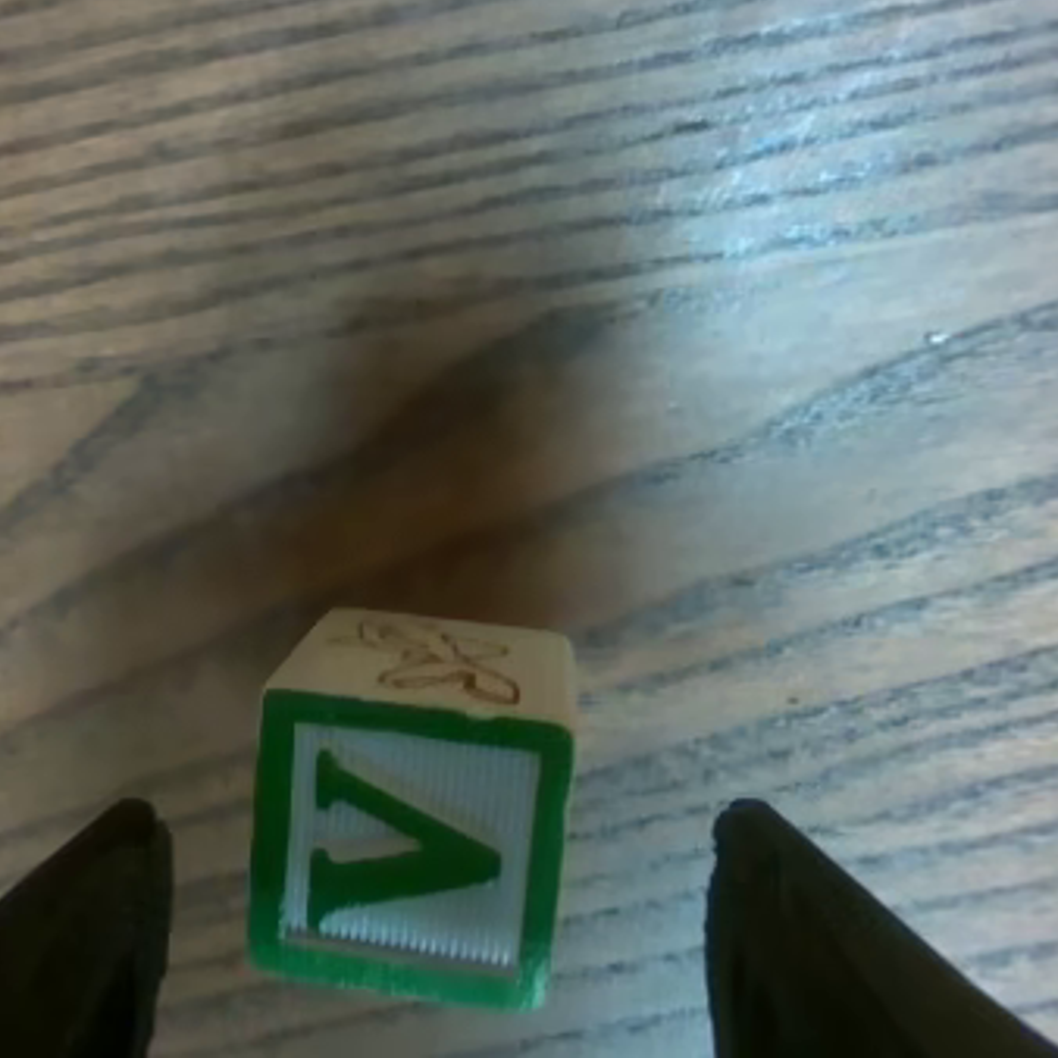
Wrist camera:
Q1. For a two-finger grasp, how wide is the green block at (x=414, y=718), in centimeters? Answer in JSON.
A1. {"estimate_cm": 2.9}

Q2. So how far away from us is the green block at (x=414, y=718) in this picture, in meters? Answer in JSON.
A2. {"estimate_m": 0.093}

